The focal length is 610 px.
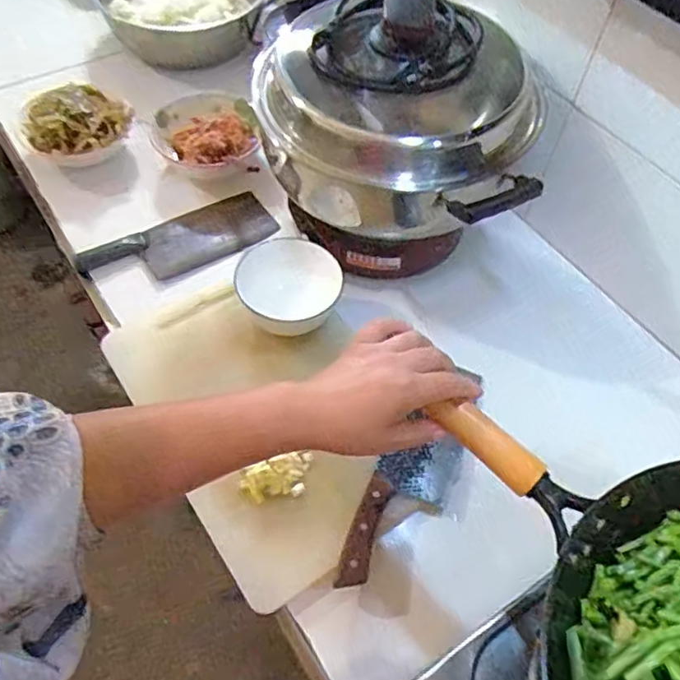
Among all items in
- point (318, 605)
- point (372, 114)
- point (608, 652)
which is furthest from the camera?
point (372, 114)

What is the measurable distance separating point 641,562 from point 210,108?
0.880 metres

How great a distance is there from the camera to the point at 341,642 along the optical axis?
0.619m

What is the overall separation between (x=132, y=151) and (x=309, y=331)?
0.428 m

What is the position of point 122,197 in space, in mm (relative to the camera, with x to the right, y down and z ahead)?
(-344, -224, 952)

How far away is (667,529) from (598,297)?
37.9cm

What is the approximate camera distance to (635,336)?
779 mm

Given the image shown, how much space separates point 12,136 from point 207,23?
1.167ft

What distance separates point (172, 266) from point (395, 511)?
1.502 feet

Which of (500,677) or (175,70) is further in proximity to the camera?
(175,70)

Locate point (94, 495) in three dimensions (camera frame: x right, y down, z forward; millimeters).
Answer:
(-173, 110, 429)

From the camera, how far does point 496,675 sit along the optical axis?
0.500 meters

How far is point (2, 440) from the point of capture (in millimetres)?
374

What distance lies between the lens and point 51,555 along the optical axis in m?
0.358

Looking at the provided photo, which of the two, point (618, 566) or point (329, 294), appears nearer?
point (618, 566)

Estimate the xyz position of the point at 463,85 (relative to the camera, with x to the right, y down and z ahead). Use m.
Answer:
(0.144, -0.296, 0.706)

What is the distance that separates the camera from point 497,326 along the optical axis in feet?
2.770

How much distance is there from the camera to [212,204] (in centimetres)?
93.9

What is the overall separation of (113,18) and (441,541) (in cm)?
108.9

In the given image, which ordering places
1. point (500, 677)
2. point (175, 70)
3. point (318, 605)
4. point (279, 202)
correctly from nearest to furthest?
point (500, 677)
point (318, 605)
point (279, 202)
point (175, 70)

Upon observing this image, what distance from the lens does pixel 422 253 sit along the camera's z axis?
0.837 metres

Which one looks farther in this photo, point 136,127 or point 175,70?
point 175,70

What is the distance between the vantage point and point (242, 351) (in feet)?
2.530
